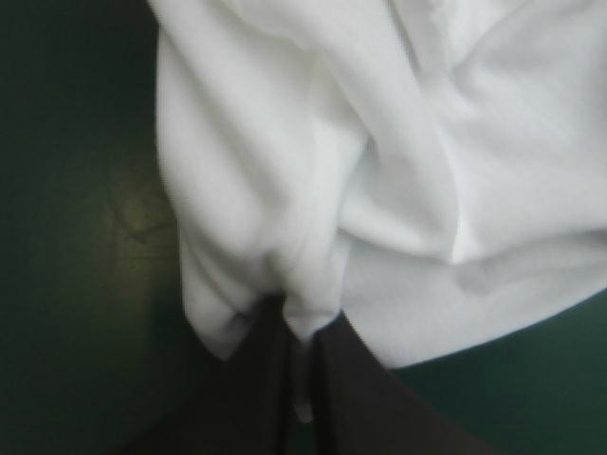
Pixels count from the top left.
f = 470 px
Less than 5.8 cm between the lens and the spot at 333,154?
no

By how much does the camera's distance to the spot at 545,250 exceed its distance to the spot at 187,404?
3.5 cm

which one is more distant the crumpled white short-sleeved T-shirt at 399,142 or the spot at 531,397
the spot at 531,397

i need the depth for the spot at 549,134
9.9 cm

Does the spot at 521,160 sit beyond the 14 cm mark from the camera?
no

